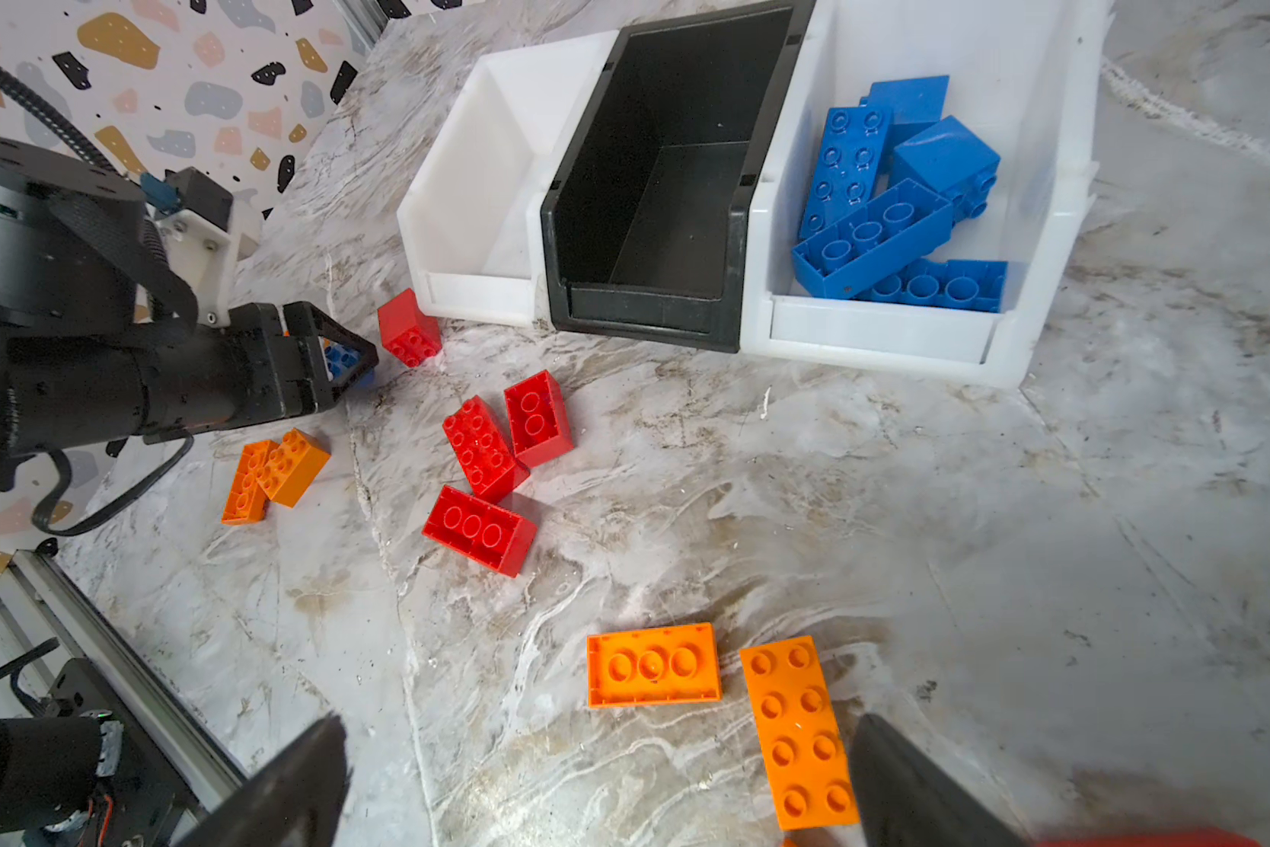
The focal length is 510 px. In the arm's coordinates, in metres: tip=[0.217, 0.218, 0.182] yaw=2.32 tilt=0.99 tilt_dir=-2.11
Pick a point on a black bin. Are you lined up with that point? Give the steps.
Black bin: at (647, 201)
Spot straight below the gripper: (738, 734)
Error right in the image ≈ -0.021 m
Error up in the image ≈ 0.321 m
Image right, in the arm's axes = (cos(yaw), sin(yaw)) = (cos(2.32), sin(2.32)) = (-0.681, 0.732)
Image up, in the arm's axes = (-sin(yaw), cos(yaw)) = (-0.732, -0.681)
Move = error right * image right + error up * image up = -0.021 * (-0.681, 0.732) + 0.321 * (-0.732, -0.681) = (-0.221, -0.234) m
Goal = tip + move = (0.217, 0.218) + (-0.221, -0.234) = (-0.004, -0.016) m
Length of the move = sqrt((-0.221)^2 + (-0.234)^2) = 0.322 m
Lined up (within 0.02 m)? 0.322 >= 0.02, so no
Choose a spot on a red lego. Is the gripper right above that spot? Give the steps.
Red lego: at (470, 525)
Spot straight below the gripper: (738, 734)
Error right in the image ≈ -0.141 m
Error up in the image ≈ 0.105 m
Image right, in the arm's axes = (cos(yaw), sin(yaw)) = (cos(2.32), sin(2.32)) = (-0.681, 0.732)
Image up, in the arm's axes = (-sin(yaw), cos(yaw)) = (-0.732, -0.681)
Move = error right * image right + error up * image up = -0.141 * (-0.681, 0.732) + 0.105 * (-0.732, -0.681) = (0.019, -0.175) m
Goal = tip + move = (0.217, 0.218) + (0.019, -0.175) = (0.236, 0.043) m
Length of the move = sqrt(0.019^2 + (-0.175)^2) = 0.176 m
Lined up (within 0.02 m)? 0.176 >= 0.02, so no
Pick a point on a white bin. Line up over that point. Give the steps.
White bin: at (1018, 52)
Spot straight below the gripper: (738, 734)
Error right in the image ≈ 0.184 m
Error up in the image ≈ 0.286 m
Image right, in the arm's axes = (cos(yaw), sin(yaw)) = (cos(2.32), sin(2.32)) = (-0.681, 0.732)
Image up, in the arm's axes = (-sin(yaw), cos(yaw)) = (-0.732, -0.681)
Move = error right * image right + error up * image up = 0.184 * (-0.681, 0.732) + 0.286 * (-0.732, -0.681) = (-0.335, -0.060) m
Goal = tip + move = (0.217, 0.218) + (-0.335, -0.060) = (-0.118, 0.158) m
Length of the move = sqrt((-0.335)^2 + (-0.060)^2) = 0.340 m
Lined up before the move (within 0.02 m)? 0.340 >= 0.02, so no
